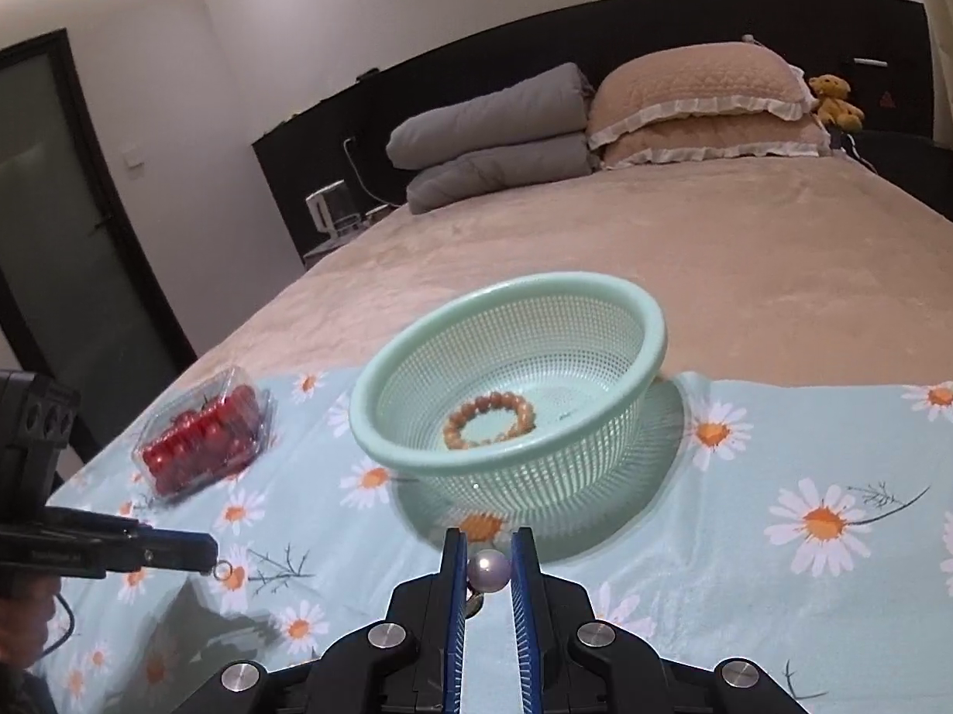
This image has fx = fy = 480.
Operator: Is the mint-green colander basket seen at (577, 344) narrow enough for the fingers, given they open to 40 cm? (Y/N)
Robot: Y
Operator: To place the mint-green colander basket seen at (577, 344) at the daisy-print cloth seen at (788, 565), which direction across the image would it travel, left or right?
Robot: right
Operator: The daisy-print cloth seen at (788, 565) stays where it is. Does the mint-green colander basket seen at (577, 344) need to move up or down in the image to get there?
Robot: down
Operator: Would a robot that picked up the daisy-print cloth seen at (788, 565) and carried it to the mint-green colander basket seen at (577, 344) need to move it farther from the camera or closer to the camera?
Robot: farther
